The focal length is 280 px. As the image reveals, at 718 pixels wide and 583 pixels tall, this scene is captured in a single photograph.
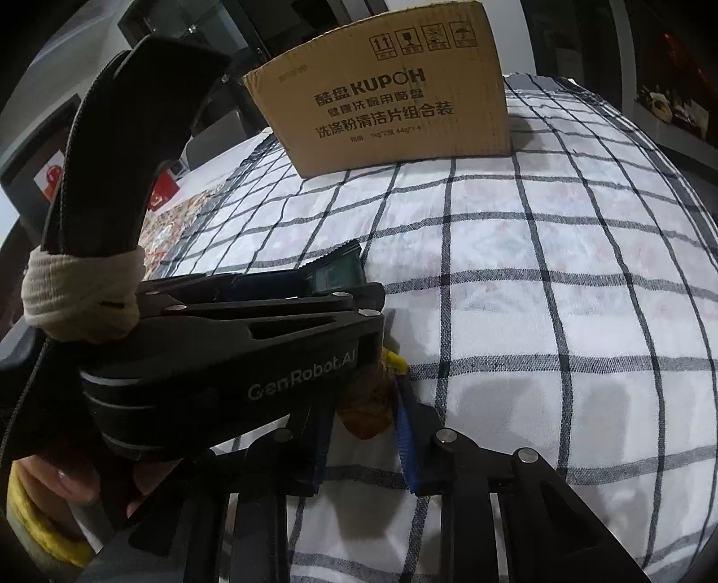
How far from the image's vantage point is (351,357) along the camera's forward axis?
0.079 metres

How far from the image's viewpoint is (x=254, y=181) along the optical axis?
38.3 centimetres

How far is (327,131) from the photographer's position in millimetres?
233

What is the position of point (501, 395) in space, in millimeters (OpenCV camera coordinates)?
(64, 40, 113)

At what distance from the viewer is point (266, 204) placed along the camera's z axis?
0.307 metres

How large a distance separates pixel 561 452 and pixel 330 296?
12.3 centimetres

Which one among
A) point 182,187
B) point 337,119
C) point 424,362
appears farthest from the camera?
point 182,187

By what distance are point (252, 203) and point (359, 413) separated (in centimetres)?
32.2

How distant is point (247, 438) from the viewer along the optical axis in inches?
5.73

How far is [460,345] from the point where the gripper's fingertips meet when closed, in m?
0.052

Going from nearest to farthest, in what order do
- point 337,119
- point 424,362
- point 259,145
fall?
1. point 424,362
2. point 337,119
3. point 259,145

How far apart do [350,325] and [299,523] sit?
115mm

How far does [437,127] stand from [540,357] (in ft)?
0.672

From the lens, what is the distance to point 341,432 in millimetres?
131

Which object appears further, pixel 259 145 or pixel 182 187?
pixel 182 187

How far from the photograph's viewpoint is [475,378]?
0.401ft

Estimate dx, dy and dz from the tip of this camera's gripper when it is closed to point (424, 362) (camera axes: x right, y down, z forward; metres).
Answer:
(0.030, -0.009, 0.008)

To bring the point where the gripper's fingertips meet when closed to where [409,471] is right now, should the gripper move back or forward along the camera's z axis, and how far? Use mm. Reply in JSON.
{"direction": "back", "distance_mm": 58}

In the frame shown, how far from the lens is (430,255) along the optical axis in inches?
6.81

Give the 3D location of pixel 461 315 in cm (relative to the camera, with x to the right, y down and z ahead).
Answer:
(5.3, 0.4, 14.3)

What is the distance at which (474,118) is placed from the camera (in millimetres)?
180

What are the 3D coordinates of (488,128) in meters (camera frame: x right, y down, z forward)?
(0.109, -0.156, 0.185)

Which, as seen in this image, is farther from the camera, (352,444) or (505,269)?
(505,269)

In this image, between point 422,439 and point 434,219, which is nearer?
point 422,439

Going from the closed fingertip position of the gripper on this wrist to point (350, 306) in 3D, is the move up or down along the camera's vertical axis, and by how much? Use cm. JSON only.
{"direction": "up", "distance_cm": 3.7}

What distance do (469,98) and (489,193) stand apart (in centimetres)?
8.5

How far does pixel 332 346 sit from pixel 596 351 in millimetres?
130
